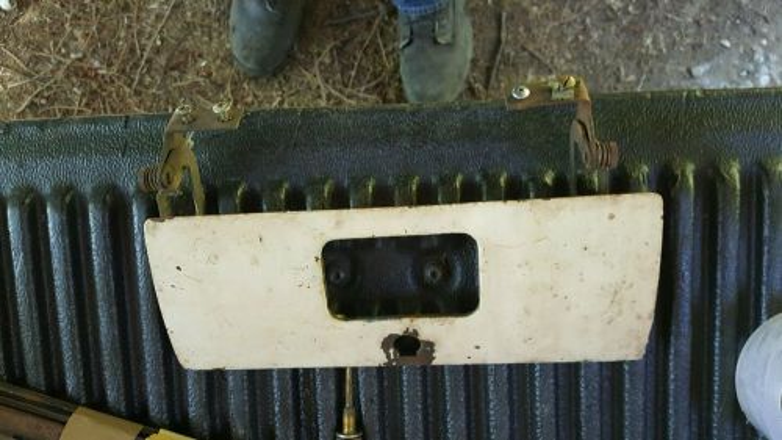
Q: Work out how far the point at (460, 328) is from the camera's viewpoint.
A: Along the camera's viewing axis, the point at (460, 328) is 1.06 m out.
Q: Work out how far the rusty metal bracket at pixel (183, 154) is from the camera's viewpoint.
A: Along the camera's viewing axis, the rusty metal bracket at pixel (183, 154) is 1.07 m out.
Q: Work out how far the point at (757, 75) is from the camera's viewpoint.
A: Along the camera's viewing axis, the point at (757, 75) is 1.40 m out.
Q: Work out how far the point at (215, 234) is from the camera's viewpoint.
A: Along the camera's viewing axis, the point at (215, 234) is 1.05 m out.
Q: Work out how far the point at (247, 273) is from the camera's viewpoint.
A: Along the camera's viewing axis, the point at (247, 273) is 1.06 m out.
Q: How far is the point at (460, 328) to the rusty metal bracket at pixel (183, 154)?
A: The Euclidean distance from the point at (460, 328) to the rusty metal bracket at pixel (183, 154) measures 0.26 m.
